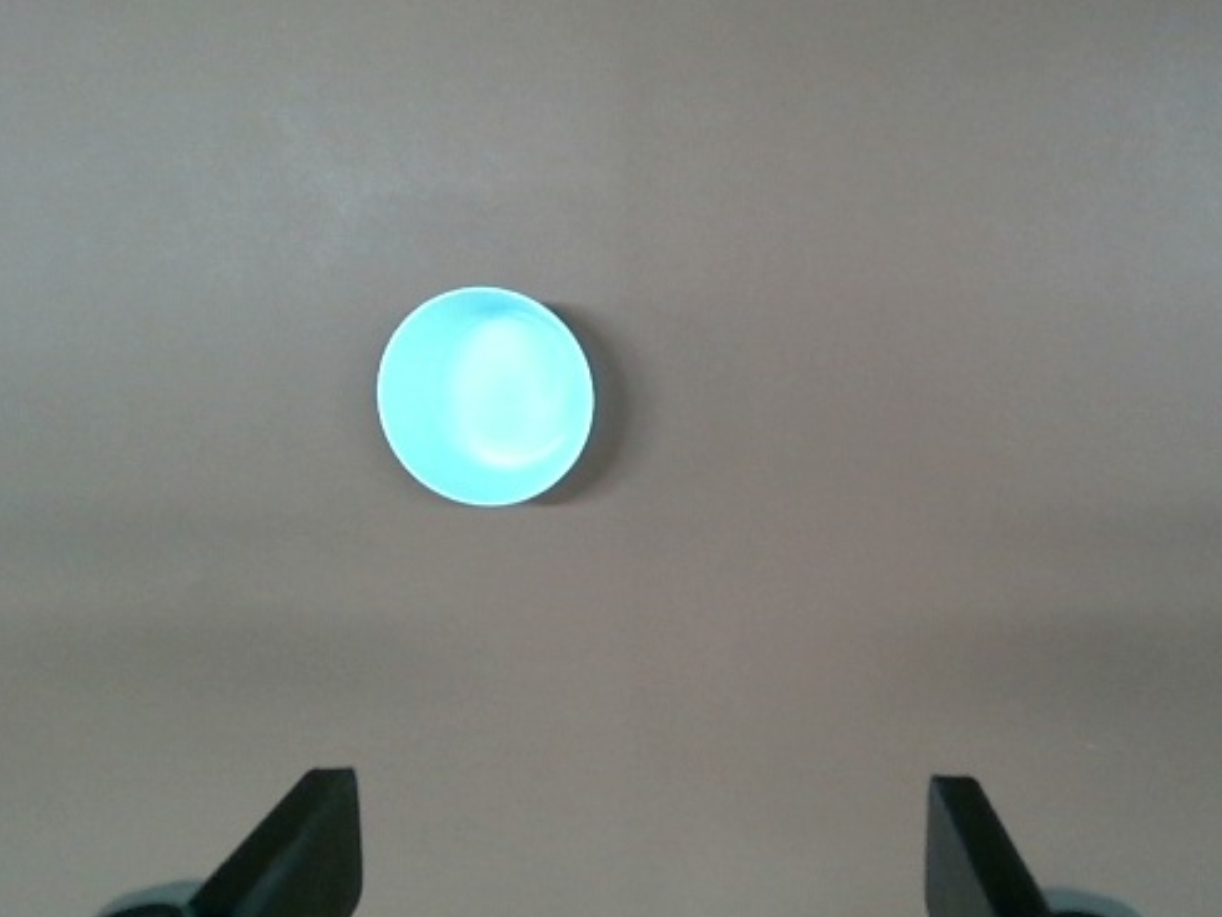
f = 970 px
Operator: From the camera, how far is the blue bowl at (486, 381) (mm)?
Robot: Seen from the camera, the blue bowl at (486, 381) lies at a depth of 562 millimetres.
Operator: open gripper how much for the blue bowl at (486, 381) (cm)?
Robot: From the image, the width of the blue bowl at (486, 381) is estimated at 11.8 centimetres.
